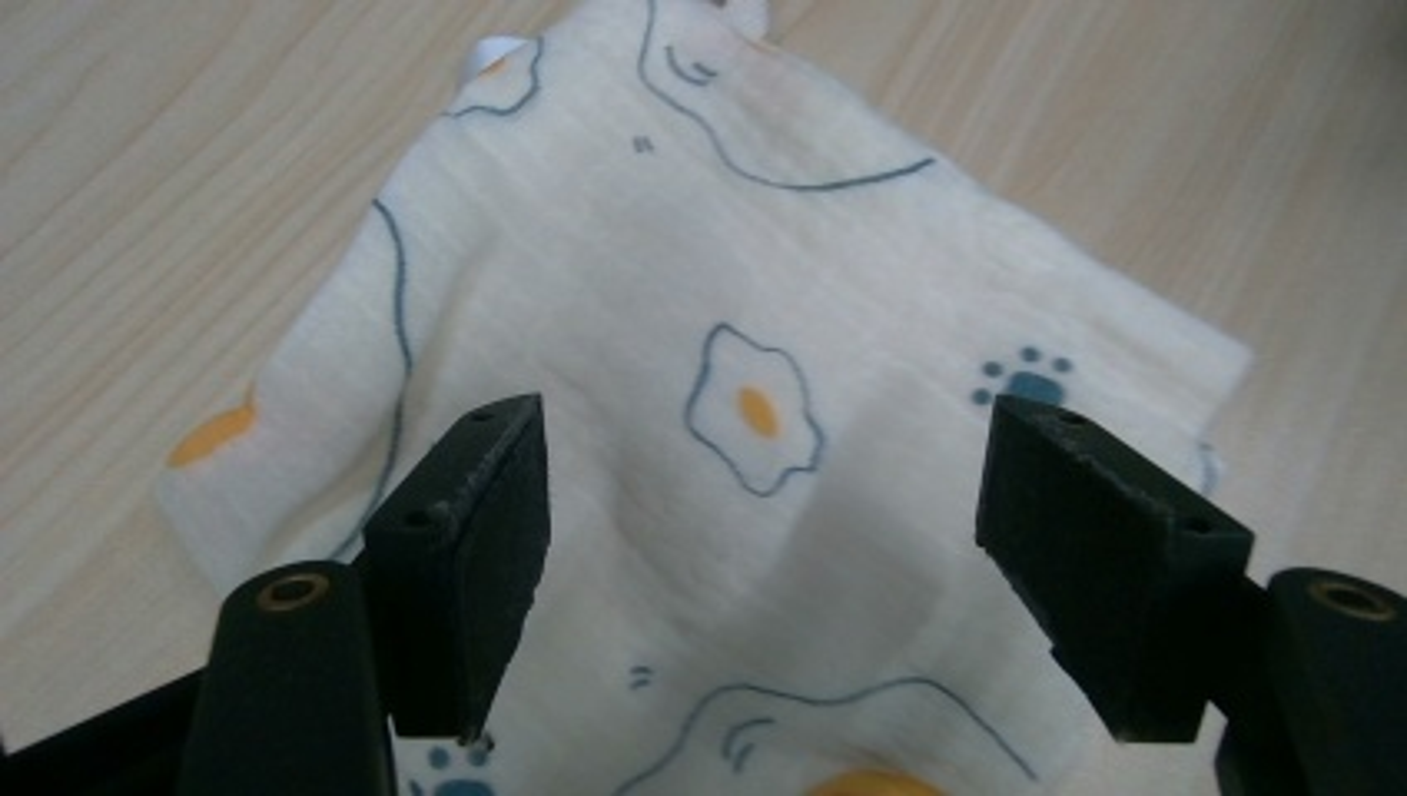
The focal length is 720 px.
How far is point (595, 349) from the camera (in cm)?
13.5
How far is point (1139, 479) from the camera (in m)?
0.074
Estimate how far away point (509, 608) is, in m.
0.081
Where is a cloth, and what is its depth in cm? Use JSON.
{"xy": [665, 243], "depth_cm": 14.1}
